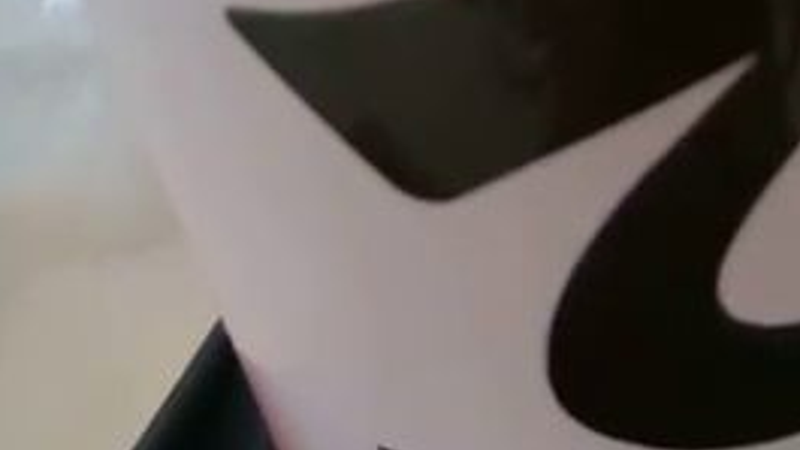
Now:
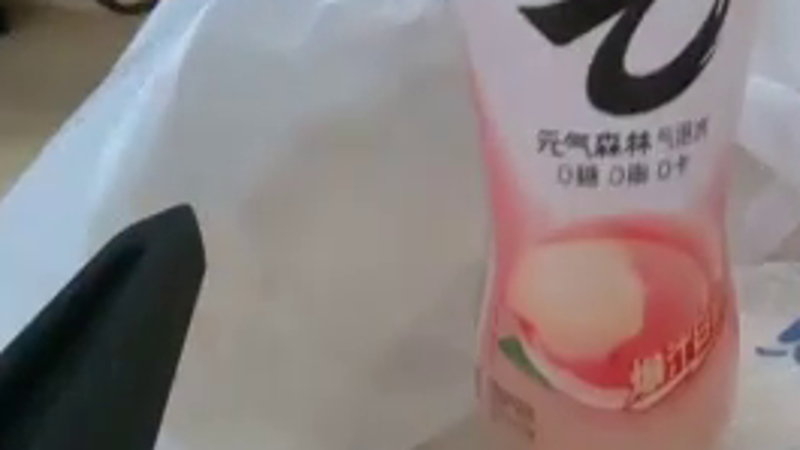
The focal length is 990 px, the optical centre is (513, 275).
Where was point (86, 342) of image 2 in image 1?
on the gripper
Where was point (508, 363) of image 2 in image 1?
out of view
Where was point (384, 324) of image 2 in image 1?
out of view
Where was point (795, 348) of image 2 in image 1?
out of view
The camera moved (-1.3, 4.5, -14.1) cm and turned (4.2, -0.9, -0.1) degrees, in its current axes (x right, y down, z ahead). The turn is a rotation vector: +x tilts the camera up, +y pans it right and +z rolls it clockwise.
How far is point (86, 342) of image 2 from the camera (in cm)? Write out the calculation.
In image 1: it moves with the camera, so can't triangulate
Estimated depth: about 9.7 cm
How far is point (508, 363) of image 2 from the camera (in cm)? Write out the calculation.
In image 1: out of view, so can't triangulate
Estimated depth: about 23.5 cm
